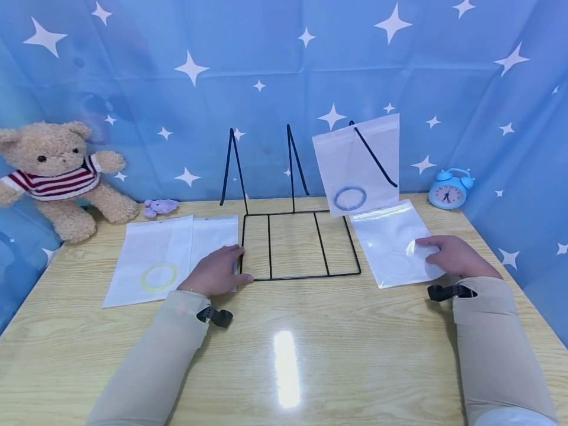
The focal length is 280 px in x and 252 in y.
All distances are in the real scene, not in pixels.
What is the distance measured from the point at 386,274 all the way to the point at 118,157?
668mm

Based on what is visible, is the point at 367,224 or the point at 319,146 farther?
the point at 367,224

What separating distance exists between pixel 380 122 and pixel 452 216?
1.350 feet

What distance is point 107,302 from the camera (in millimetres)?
546

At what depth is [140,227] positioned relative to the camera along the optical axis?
27.09 inches

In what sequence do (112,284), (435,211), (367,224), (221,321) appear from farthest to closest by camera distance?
(435,211), (367,224), (112,284), (221,321)

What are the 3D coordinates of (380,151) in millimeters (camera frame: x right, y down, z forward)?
(179, -125, 514)

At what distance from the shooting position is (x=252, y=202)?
779 mm

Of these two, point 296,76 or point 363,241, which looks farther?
point 363,241

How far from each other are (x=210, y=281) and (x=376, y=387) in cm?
33.1

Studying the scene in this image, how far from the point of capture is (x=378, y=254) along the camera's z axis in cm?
63.1

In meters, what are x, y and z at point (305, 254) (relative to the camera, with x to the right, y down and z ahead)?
(0.048, 0.105, 0.635)

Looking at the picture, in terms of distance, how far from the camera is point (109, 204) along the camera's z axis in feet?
2.24

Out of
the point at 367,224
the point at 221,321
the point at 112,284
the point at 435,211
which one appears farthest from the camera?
the point at 435,211

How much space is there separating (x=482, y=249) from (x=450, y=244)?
0.19 m

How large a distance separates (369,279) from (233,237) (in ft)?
1.07

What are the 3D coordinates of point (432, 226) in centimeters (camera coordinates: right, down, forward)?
(37.8, 3.9, 70.3)

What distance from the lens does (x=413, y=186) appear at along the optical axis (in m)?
0.77

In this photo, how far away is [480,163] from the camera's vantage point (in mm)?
672

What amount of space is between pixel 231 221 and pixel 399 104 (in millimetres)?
492

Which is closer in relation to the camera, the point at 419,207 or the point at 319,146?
the point at 319,146

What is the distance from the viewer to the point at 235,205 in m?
0.75

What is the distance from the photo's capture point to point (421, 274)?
1.914 ft
